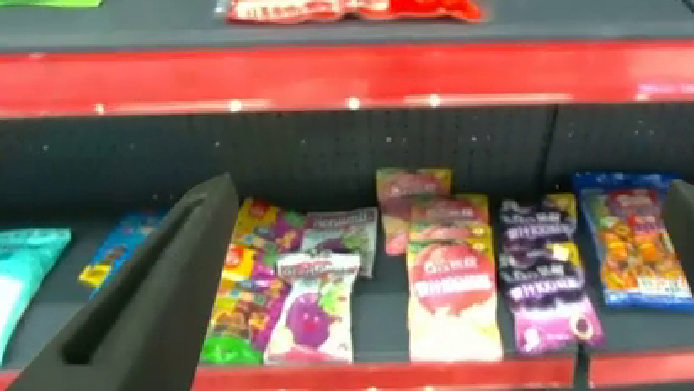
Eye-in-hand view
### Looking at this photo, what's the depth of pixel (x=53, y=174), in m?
0.845 metres.

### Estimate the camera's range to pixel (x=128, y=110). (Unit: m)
0.391 metres.

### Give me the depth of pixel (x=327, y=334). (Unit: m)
0.652 metres.

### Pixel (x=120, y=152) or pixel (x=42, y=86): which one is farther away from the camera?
Pixel (x=120, y=152).

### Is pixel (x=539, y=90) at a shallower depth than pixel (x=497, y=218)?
Yep.

